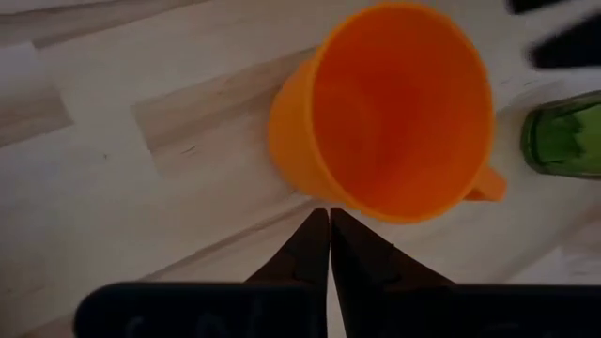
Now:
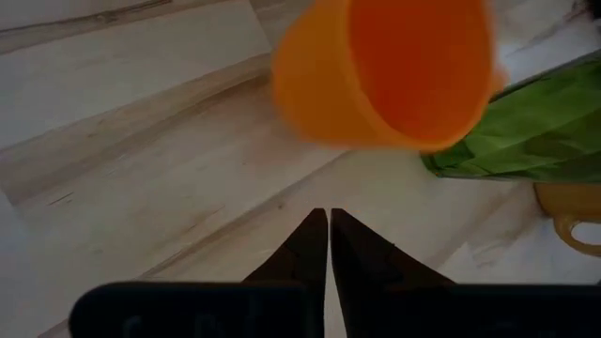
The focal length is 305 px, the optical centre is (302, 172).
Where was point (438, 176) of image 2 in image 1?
[537, 172]
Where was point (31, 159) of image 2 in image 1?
[167, 110]
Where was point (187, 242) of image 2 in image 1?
[288, 205]
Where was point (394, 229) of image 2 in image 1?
[485, 221]
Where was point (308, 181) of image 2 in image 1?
hidden
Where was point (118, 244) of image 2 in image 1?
[230, 198]
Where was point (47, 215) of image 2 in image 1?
[176, 163]
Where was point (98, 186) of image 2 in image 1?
[218, 142]
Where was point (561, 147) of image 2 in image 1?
out of view
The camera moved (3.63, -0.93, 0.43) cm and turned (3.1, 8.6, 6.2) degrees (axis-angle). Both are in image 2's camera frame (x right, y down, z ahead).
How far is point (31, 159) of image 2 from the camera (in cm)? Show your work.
Same point in image 1: (167, 110)
Lens distortion: small
With the camera's turn undone = (167, 110) rotated by (-3.1, -8.6, -6.2) degrees = (104, 141)
Disparity in x = 104 − 31 = 73 px
Pixels from centre = 104 − 302 = -198 px
Depth = (focal length × move right − pixels from centre × move ahead) / disparity = (305 × 3.63 − (-198) × 0.43) / 73 = (1107.15 − (-85.14)) / 73 = 1192.29 / 73 = 16.3 cm
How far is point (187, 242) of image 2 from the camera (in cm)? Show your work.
Same point in image 1: (288, 205)
Lens distortion: small
With the camera's turn undone = (288, 205) rotated by (-3.1, -8.6, -6.2) degrees = (246, 226)
Disparity in x = 246 − 187 = 59 px
Pixels from centre = 246 − 302 = -56 px
Depth = (focal length × move right − pixels from centre × move ahead) / disparity = (305 × 3.63 − (-56) × 0.43) / 59 = (1107.15 − (-24.08)) / 59 = 1131.23 / 59 = 19.2 cm
